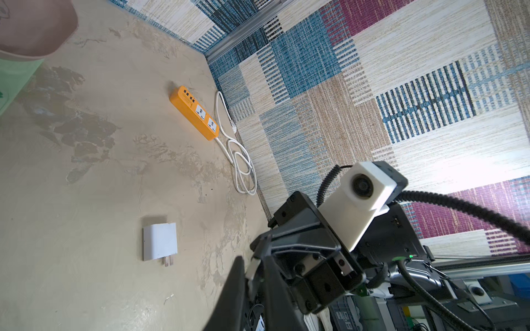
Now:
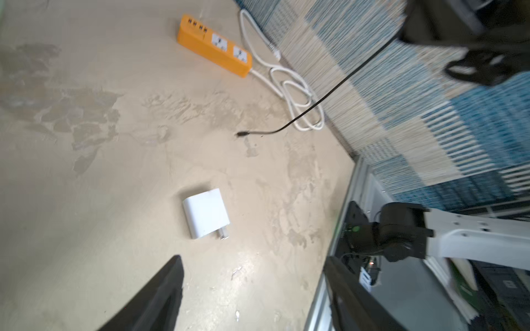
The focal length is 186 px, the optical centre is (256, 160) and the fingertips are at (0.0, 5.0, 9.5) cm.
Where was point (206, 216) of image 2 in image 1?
[161, 243]
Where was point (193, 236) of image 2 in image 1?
[145, 258]
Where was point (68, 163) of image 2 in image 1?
[64, 171]
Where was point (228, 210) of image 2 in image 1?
[178, 242]
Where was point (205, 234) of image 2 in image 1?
[155, 258]
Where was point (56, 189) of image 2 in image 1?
[48, 191]
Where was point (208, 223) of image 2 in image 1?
[161, 249]
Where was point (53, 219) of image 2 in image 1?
[38, 217]
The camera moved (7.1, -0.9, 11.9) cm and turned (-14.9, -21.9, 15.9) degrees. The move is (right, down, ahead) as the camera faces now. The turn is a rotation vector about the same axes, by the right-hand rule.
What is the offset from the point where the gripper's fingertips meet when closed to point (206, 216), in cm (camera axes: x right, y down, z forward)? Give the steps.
Match in image 1: (161, 243)
Lens distortion: small
Without the rotation = (161, 243) rotated by (14.9, 21.9, -15.9) degrees = (258, 195)
Disparity in x = 258 - 206 = 52 px
Pixels from centre = 258 - 256 = 2 px
Depth = (focal length * move right - pixels from centre * move ahead) / disparity = (186 * 7.1 - 2 * 11.9) / 52 = (1320.6 - 23.8) / 52 = 1296.8 / 52 = 24.9 cm
Right of the camera: about -6.8 cm
Down from the camera: about 7.1 cm
From the fingertips = (right, down, depth) - fingertips = (-6.8, 7.1, 24.9) - (0.0, 5.0, 9.5) = (-6.8, 2.1, 15.4) cm
If I closed now, would that point be between the fingertips? no
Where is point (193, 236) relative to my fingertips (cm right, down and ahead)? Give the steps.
Match in image 1: (145, 258)
Lens distortion: small
Without the rotation = (145, 258) rotated by (14.9, 21.9, -15.9) degrees = (250, 208)
Disparity in x = 250 - 193 = 57 px
Pixels from centre = 250 - 256 = -6 px
Depth = (focal length * move right - pixels from centre * move ahead) / disparity = (186 * 7.1 - (-6) * 11.9) / 57 = (1320.6 - (-71.4)) / 57 = 1392 / 57 = 24.4 cm
Right of the camera: about -8.2 cm
Down from the camera: about 9.4 cm
From the fingertips = (right, down, depth) - fingertips = (-8.2, 9.4, 24.4) - (0.0, 5.0, 9.5) = (-8.2, 4.4, 14.9) cm
If I closed now, would that point be between the fingertips? no
